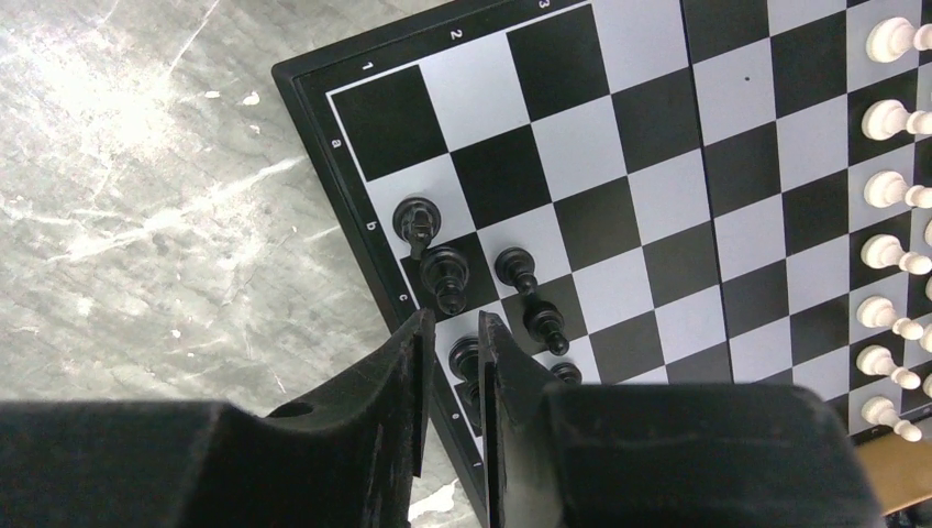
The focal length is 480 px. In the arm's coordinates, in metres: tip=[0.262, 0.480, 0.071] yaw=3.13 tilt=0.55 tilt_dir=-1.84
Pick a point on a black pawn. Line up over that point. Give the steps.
Black pawn: at (444, 266)
Where the gripper would land: (445, 277)
Gap right in the picture ~ 0.000 m
Gap up in the picture ~ 0.004 m
Picture right, in the arm's axes = (cos(yaw), sin(yaw)) = (cos(3.13), sin(3.13)) = (-1.000, 0.012)
Picture up, in the arm's axes = (-sin(yaw), cos(yaw)) = (-0.012, -1.000)
Move = gap right * picture right + gap up * picture up = 0.000 * (-1.000, 0.012) + 0.004 * (-0.012, -1.000) = (0.000, -0.004) m
New position = tip + move = (0.262, 0.480) + (0.000, -0.004) = (0.262, 0.476) m
Distance to move = sqrt(0.000**2 + (-0.004)**2) = 0.004 m
Lined up before the move (within 0.02 m)? 0.004 < 0.02, so yes
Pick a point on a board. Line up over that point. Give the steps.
Board: at (622, 136)
Where the gripper would land: (445, 277)
Gap right in the picture ~ 0.068 m
Gap up in the picture ~ 0.052 m
Picture right, in the arm's axes = (cos(yaw), sin(yaw)) = (cos(3.13), sin(3.13)) = (-1.000, 0.012)
Picture up, in the arm's axes = (-sin(yaw), cos(yaw)) = (-0.012, -1.000)
Move = gap right * picture right + gap up * picture up = 0.068 * (-1.000, 0.012) + 0.052 * (-0.012, -1.000) = (-0.069, -0.051) m
New position = tip + move = (0.262, 0.480) + (-0.069, -0.051) = (0.193, 0.429) m
Distance to move = sqrt((-0.069)**2 + (-0.051)**2) = 0.086 m
Lined up before the move (within 0.02 m)? 0.086 >= 0.02, so no
